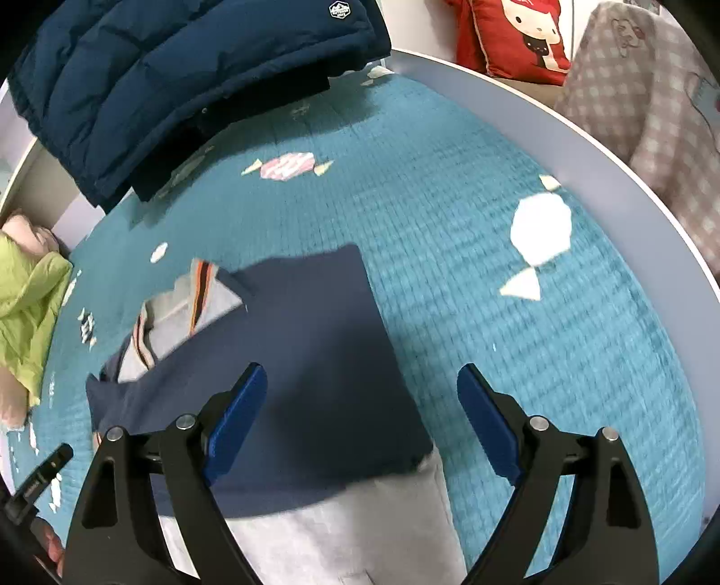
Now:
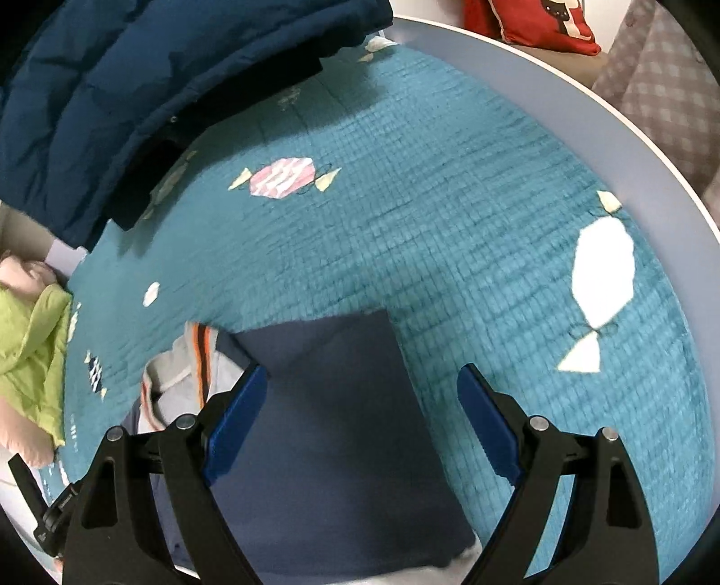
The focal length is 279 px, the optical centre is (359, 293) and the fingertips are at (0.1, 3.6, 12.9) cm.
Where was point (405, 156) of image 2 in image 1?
[386, 153]
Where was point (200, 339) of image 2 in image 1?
[202, 272]
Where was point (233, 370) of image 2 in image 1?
[228, 294]
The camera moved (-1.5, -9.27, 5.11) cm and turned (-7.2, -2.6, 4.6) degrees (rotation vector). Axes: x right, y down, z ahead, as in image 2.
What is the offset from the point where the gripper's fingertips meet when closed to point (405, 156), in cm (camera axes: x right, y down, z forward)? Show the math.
Same point in image 1: (386, 153)
Lens distortion: too large to triangulate
Estimated depth: about 26.8 cm
Right of the camera: about 4.9 cm
Down from the camera: about -14.5 cm
Offset = (right, down, depth) - fingertips = (4.9, -14.5, 26.8) - (0.1, 3.6, 12.9) = (4.8, -18.1, 13.9) cm
If I closed now, would that point be between the fingertips? no
